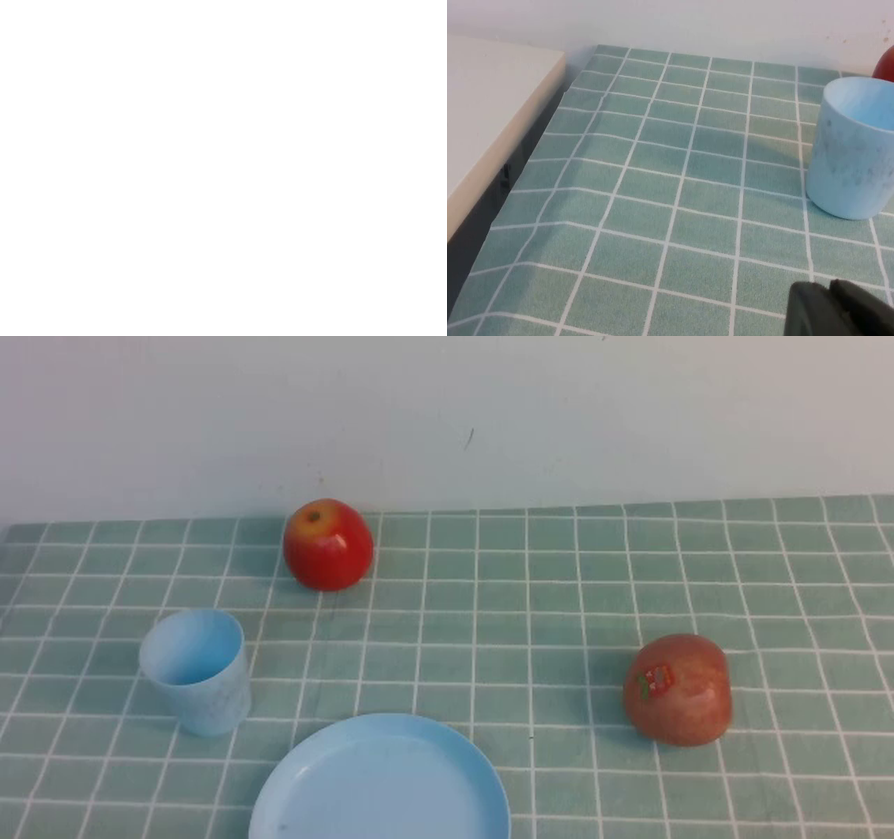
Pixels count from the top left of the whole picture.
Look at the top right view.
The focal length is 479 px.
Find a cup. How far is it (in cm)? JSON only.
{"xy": [854, 147], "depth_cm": 33.2}
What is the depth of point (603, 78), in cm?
56.1
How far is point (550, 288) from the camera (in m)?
0.311
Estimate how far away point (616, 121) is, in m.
0.484
